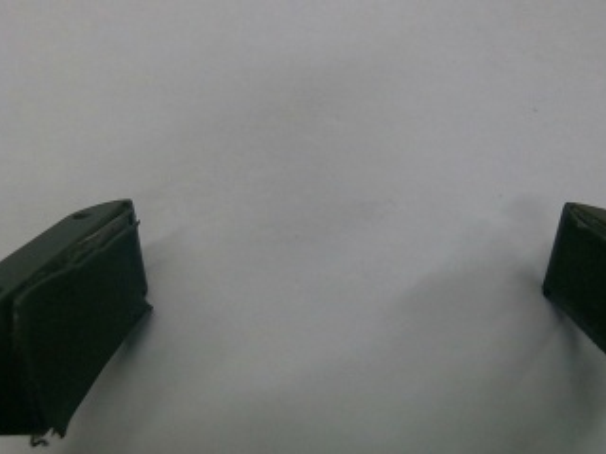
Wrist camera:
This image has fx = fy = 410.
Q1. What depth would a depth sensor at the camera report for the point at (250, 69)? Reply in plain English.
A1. Looking through the camera, the point at (250, 69) is about 118 mm away.

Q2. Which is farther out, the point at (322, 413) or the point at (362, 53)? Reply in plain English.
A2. Of the point at (322, 413) and the point at (362, 53), the more distant from the viewpoint is the point at (362, 53).

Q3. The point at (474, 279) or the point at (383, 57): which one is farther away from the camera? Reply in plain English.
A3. Given the point at (474, 279) and the point at (383, 57), the farther one from the lens is the point at (383, 57).

